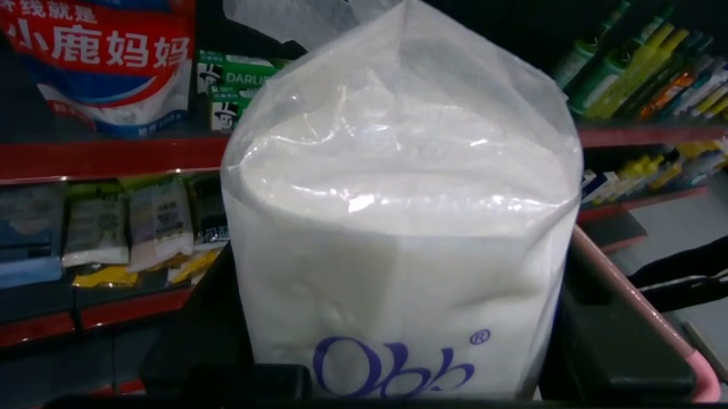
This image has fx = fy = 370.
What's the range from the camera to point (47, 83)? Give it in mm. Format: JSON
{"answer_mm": 339}
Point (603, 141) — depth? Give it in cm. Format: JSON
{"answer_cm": 75.7}
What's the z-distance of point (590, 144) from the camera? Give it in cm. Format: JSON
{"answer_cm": 74.4}
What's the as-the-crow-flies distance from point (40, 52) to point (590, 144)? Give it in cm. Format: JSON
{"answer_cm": 84.6}
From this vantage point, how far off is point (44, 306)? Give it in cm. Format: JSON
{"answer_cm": 62.2}
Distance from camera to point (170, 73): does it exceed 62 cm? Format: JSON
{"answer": false}
